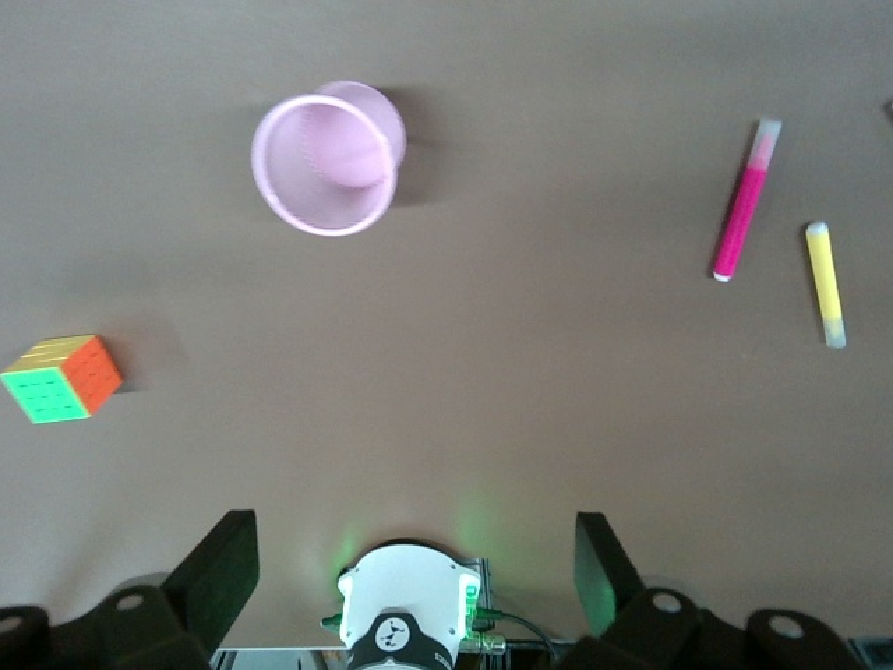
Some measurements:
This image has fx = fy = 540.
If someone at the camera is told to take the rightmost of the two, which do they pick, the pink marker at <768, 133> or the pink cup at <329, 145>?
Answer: the pink marker
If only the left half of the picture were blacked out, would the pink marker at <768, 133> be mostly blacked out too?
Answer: no
